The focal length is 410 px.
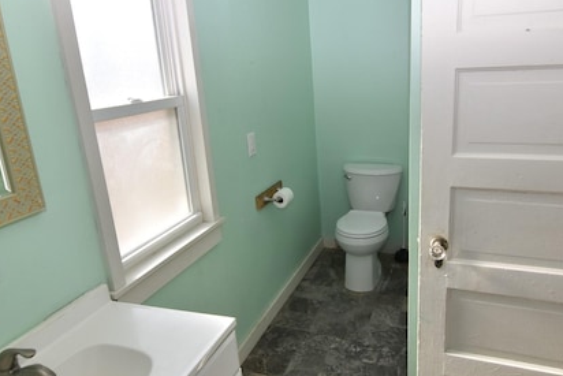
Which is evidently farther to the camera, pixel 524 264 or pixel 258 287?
pixel 258 287

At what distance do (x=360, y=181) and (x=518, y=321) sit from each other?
162 centimetres

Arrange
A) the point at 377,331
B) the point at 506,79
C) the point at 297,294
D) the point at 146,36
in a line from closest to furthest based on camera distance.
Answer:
1. the point at 506,79
2. the point at 146,36
3. the point at 377,331
4. the point at 297,294

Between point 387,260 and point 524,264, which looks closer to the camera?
point 524,264

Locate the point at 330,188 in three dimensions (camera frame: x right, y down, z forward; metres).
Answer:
(0.38, 0.00, 3.08)

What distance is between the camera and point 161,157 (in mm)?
1693

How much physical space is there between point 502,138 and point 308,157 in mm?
1863

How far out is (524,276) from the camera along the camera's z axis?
1.16m

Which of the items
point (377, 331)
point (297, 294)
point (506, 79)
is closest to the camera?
point (506, 79)

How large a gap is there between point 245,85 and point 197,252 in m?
0.84

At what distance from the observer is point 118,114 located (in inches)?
56.6

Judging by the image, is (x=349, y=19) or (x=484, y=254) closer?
(x=484, y=254)

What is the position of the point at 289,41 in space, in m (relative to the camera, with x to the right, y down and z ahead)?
(0.05, -0.89, 2.46)

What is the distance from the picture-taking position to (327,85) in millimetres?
2831

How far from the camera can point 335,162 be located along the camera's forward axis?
2.99 m

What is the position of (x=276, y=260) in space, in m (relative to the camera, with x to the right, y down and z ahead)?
(-0.02, 0.43, 2.48)

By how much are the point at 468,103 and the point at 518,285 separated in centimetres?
58

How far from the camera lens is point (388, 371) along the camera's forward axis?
6.45 feet

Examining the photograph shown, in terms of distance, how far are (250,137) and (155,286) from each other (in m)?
0.88

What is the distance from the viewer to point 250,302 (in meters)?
2.19

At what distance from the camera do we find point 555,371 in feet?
3.99

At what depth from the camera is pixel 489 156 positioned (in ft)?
3.62

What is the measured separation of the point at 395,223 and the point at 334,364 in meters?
1.22
